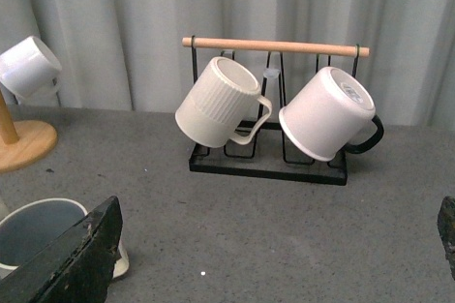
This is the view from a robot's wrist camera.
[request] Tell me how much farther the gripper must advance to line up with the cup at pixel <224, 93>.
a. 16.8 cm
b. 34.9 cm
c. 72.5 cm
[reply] b. 34.9 cm
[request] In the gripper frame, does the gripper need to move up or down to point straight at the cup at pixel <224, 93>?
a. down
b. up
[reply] a. down
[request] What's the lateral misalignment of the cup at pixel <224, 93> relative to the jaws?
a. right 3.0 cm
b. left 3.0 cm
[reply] b. left 3.0 cm
